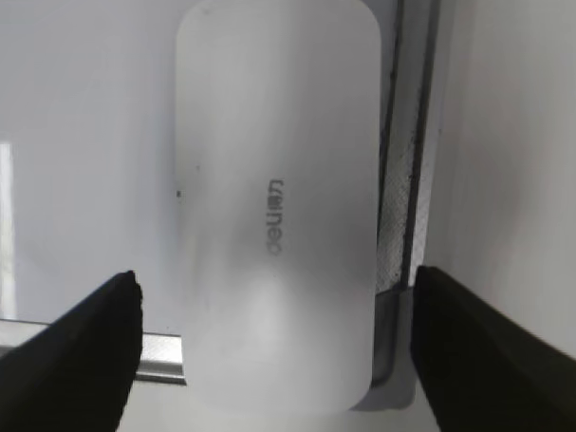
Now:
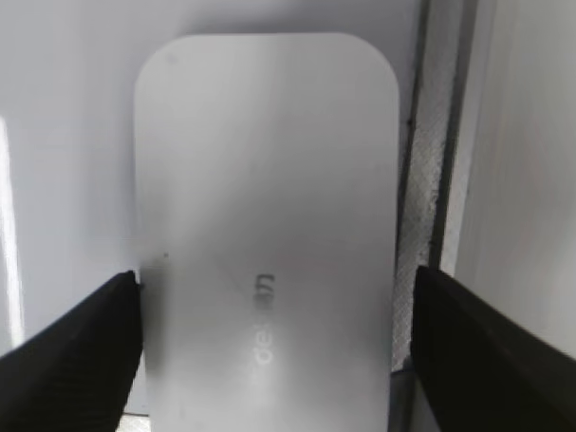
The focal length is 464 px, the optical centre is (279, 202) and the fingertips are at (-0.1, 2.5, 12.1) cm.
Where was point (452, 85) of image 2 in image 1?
[425, 44]
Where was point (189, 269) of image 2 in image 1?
[215, 179]
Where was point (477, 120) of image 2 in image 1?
[447, 73]
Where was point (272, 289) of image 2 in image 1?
[282, 192]
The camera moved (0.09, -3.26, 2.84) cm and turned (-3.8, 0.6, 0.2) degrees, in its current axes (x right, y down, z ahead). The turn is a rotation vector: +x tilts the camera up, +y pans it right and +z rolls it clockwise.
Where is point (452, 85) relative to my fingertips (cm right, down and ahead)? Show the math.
Same point in image 1: (425, 44)
Lens distortion: small
With the camera's turn undone = (425, 44) rotated by (3.8, -0.6, -0.2) degrees = (423, 9)
Shift in y = 9 - 85 = -76 px
Pixels from centre = 9 - 202 = -193 px
Depth = (focal length * move down - pixels from centre * move ahead) / shift = (464 * (-3.26) - (-193) * 2.84) / (-76) = (-1512.64 - (-548.12)) / (-76) = -964.52 / (-76) = 12.7 cm
Right of the camera = (x - centre x) * depth / focal length = (452 - 279) * 12.7 / 464 = 4.7 cm
Down from the camera = (y - centre y) * depth / focal length = (85 - 202) * 12.7 / 464 = -3.2 cm
From the fingertips = (right, down, depth) - fingertips = (4.7, -3.2, 12.7) - (-0.1, 2.5, 12.1) = (4.8, -5.7, 0.6) cm
Would the fingertips close on that exact spot? no
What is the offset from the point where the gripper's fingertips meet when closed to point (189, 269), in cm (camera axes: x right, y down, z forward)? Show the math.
Same point in image 1: (215, 179)
Lens distortion: small
With the camera's turn undone = (215, 179) rotated by (3.8, -0.6, -0.2) degrees = (210, 148)
Shift in y = 148 - 269 = -121 px
Pixels from centre = 148 - 202 = -54 px
Depth = (focal length * move down - pixels from centre * move ahead) / shift = (464 * (-3.26) - (-54) * 2.84) / (-121) = (-1512.64 - (-153.36)) / (-121) = -1359.28 / (-121) = 11.2 cm
Right of the camera = (x - centre x) * depth / focal length = (189 - 279) * 11.2 / 464 = -2.2 cm
Down from the camera = (y - centre y) * depth / focal length = (269 - 202) * 11.2 / 464 = 1.6 cm
From the fingertips = (right, down, depth) - fingertips = (-2.2, 1.6, 11.2) - (-0.1, 2.5, 12.1) = (-2.1, -0.9, -0.9) cm
Would the fingertips close on that exact spot? maybe
